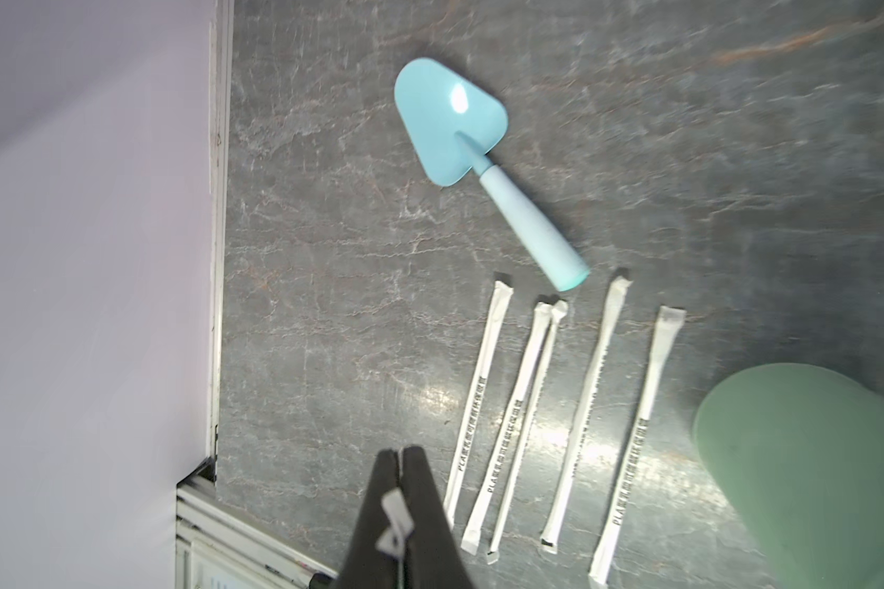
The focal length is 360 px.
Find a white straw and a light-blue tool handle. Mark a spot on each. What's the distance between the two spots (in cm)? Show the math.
White straw: at (617, 291), depth ≈ 26.8 cm
Light-blue tool handle: at (550, 249), depth ≈ 25.5 cm
Gap across the image ≈ 6.3 cm
Depth gap = 26.8 - 25.5 = 1.3 cm
Straight-line distance = √(gap across the image² + depth gap²) = √(6.3² + 1.3²) = 6.4 cm
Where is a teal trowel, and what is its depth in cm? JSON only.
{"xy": [455, 120], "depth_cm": 28.0}
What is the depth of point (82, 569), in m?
0.391
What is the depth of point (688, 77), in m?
0.239
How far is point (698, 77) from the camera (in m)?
0.237
